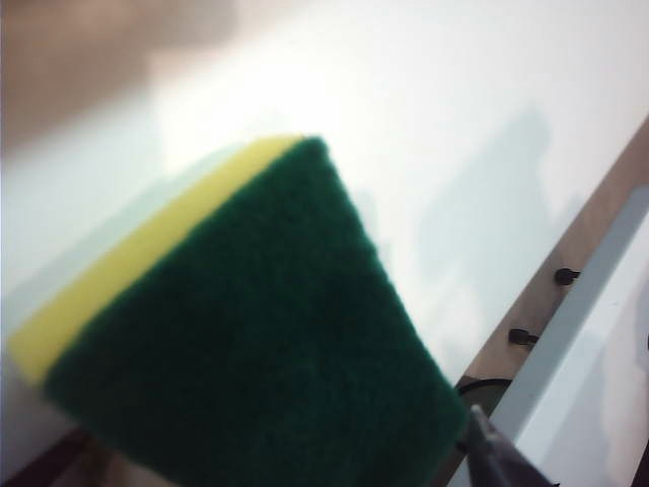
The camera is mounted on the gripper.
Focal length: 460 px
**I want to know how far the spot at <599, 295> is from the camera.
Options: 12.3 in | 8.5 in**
12.3 in

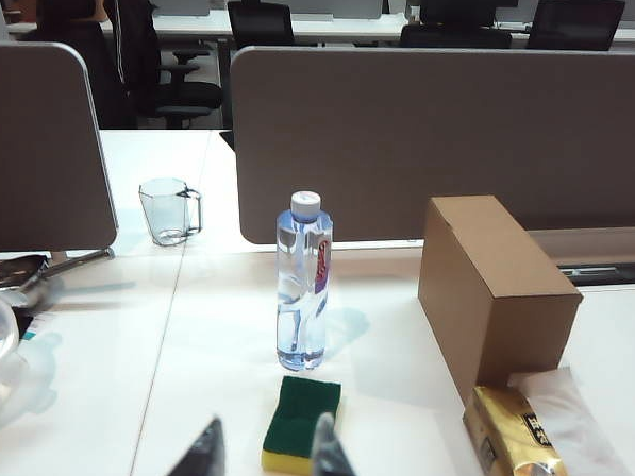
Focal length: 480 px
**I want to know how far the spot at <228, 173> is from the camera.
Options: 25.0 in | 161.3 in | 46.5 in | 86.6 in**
46.5 in

